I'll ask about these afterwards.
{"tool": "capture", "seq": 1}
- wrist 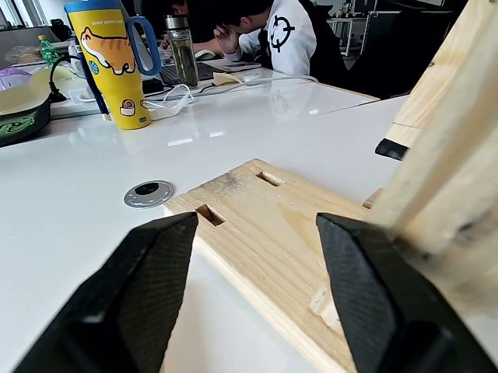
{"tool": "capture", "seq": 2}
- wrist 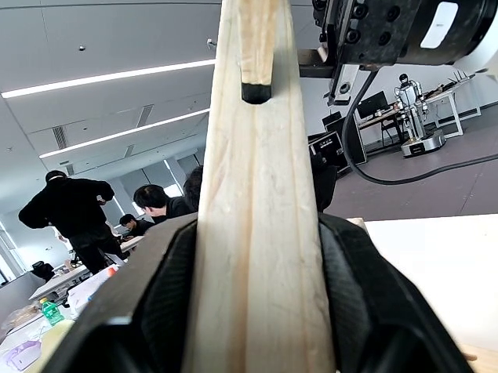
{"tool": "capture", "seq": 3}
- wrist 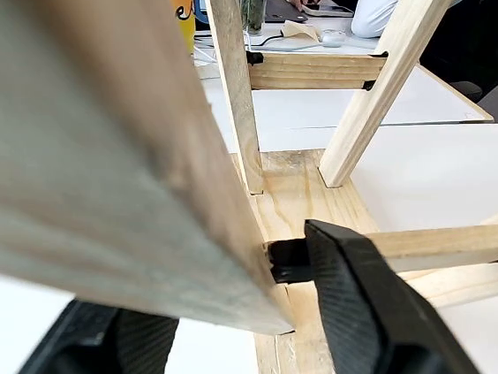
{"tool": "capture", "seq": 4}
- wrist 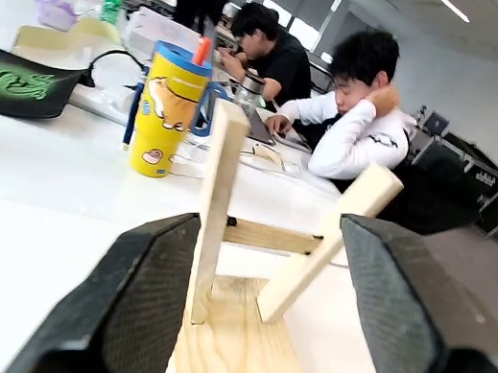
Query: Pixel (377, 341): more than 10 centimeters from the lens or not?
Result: No.
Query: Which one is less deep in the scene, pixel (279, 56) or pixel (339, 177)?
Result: pixel (339, 177)
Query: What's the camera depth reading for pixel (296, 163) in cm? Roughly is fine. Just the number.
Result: 89
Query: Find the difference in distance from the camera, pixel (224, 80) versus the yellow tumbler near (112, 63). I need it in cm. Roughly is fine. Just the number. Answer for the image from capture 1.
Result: 34
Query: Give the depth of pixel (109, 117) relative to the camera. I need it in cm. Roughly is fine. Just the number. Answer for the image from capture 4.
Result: 62
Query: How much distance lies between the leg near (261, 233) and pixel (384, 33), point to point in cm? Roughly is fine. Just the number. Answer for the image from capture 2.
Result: 12
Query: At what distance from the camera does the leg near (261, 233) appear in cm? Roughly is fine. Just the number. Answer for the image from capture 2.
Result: 7
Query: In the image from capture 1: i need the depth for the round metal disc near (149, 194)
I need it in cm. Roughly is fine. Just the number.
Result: 29
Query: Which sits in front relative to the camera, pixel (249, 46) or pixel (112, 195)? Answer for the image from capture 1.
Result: pixel (112, 195)
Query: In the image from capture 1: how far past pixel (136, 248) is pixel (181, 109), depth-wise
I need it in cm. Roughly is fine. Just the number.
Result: 51
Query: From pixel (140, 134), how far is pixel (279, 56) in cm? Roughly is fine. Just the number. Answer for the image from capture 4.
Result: 117
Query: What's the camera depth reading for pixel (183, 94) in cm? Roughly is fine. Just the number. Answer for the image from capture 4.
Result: 45
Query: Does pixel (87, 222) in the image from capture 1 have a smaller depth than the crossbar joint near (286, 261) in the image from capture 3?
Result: No.
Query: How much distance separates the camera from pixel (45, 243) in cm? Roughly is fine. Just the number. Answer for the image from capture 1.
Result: 24
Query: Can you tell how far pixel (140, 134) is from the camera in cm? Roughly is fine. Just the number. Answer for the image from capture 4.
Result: 49
